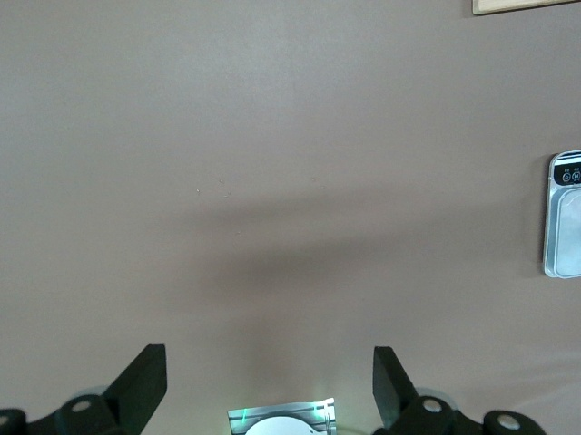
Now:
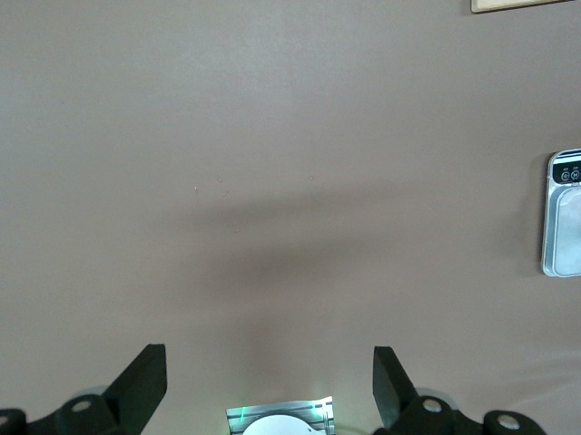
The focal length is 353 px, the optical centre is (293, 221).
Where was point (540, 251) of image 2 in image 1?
[541, 252]
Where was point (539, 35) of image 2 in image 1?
[540, 37]
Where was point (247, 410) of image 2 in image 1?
[248, 411]
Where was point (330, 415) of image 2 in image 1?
[332, 416]
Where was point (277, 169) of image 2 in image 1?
[279, 171]
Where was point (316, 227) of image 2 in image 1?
[318, 229]
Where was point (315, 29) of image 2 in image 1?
[317, 31]
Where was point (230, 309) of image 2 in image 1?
[231, 310]
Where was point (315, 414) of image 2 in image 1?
[317, 416]
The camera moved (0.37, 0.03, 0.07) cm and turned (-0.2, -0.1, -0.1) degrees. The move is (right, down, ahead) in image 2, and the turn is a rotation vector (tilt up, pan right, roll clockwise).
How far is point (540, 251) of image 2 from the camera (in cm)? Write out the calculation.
In image 1: (541, 252)
Lens distortion: small
With the camera's turn undone = (541, 252) rotated by (0.2, 0.1, 0.1) degrees = (542, 251)
Shift in x = 542 - 540 = 2 px, too small to triangulate
Estimated depth ≈ 57.5 cm
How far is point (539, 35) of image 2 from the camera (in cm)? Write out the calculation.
In image 1: (540, 37)
Lens distortion: small
With the camera's turn undone = (540, 37) rotated by (0.2, 0.1, 0.1) degrees = (542, 36)
Shift in x = 542 - 539 = 3 px, too small to triangulate
Estimated depth ≈ 48.1 cm
